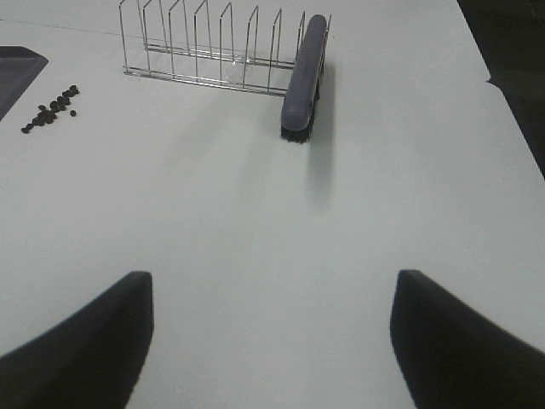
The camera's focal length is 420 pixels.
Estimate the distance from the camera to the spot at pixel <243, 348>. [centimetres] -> ~36.3 cm
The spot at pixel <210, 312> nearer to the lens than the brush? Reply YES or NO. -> YES
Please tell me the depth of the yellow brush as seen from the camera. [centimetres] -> no yellow brush visible
